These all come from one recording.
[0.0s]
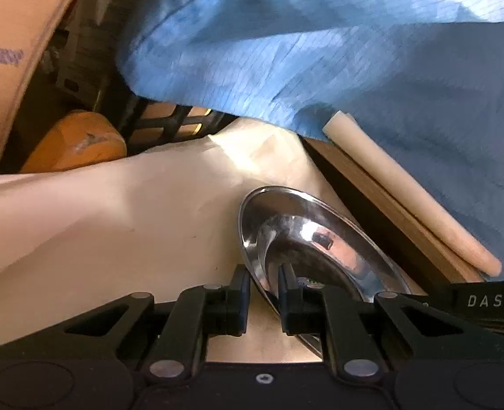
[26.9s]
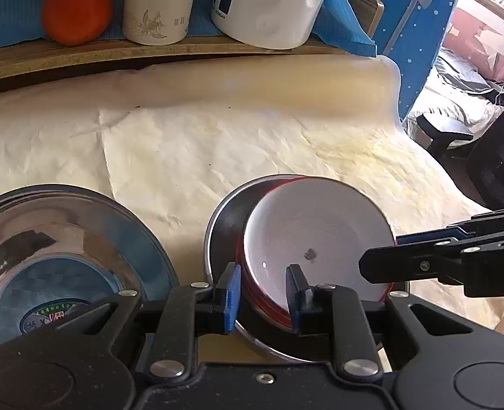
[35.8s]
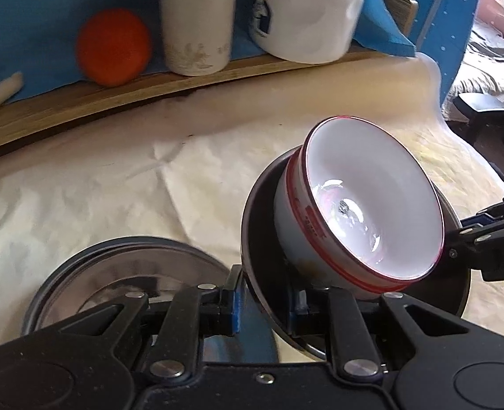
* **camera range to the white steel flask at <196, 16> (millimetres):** 237
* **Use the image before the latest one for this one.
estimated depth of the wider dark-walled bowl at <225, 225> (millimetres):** 181
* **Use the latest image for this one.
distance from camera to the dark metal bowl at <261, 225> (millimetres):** 140
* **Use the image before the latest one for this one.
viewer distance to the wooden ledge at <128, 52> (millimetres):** 266
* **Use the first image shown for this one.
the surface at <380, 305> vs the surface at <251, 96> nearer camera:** surface at <380, 305>
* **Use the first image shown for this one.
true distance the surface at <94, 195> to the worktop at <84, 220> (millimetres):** 11
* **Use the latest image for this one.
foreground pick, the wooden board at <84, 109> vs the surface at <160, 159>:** wooden board at <84, 109>
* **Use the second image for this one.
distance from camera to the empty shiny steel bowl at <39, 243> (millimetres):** 181
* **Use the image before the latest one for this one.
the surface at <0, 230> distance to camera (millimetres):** 169
